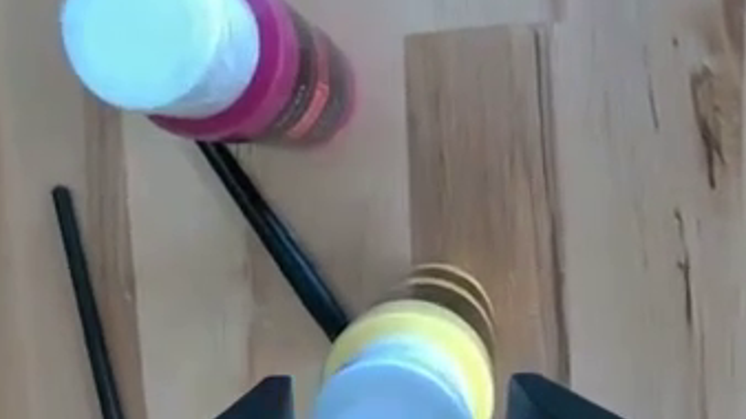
[request] Tell me whether the yellow paint bottle at 402,413 needs to go down or up in the image to reach the pink bottle at 195,54.
A: up
B: down
[reply] A: up
[request] Toward the yellow paint bottle at 402,413 in the image: is the white cap at 157,16 moved up or down?
A: up
B: down
[reply] B: down
[request] Moving the white cap at 157,16 horizontally to reach the yellow paint bottle at 402,413: right or left?
A: right
B: left
[reply] A: right
[request] Is the pink bottle at 195,54 located left of the jaws in this frame?
A: No
B: Yes
[reply] B: Yes
